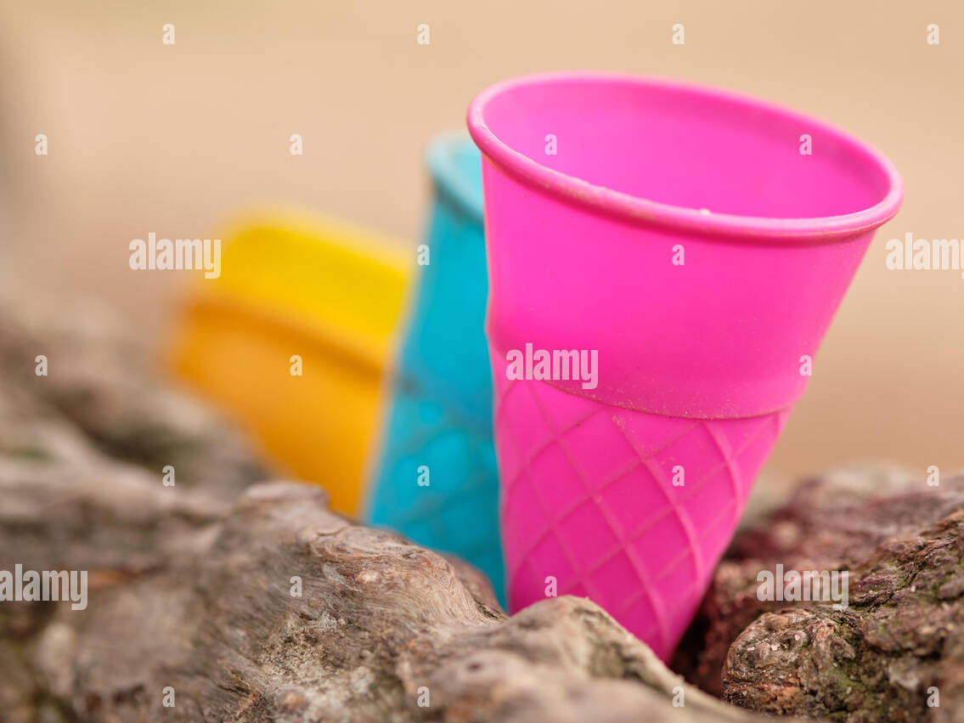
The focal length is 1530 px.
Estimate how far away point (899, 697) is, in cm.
22.3
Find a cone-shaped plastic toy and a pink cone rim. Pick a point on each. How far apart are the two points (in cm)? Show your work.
Cone-shaped plastic toy: pixel (654, 320), depth ~ 22.8 cm
Pink cone rim: pixel (667, 210), depth ~ 21.8 cm
Gap in the image plane ~ 1.5 cm
Depth gap = 22.8 - 21.8 = 1.0 cm
Distance = sqrt(gap in the image plane**2 + depth gap**2) = sqrt(1.5**2 + 1.0**2) = 1.8 cm
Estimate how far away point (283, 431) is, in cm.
40.6
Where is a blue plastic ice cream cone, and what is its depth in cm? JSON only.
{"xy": [445, 382], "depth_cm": 31.1}
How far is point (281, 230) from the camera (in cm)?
41.4
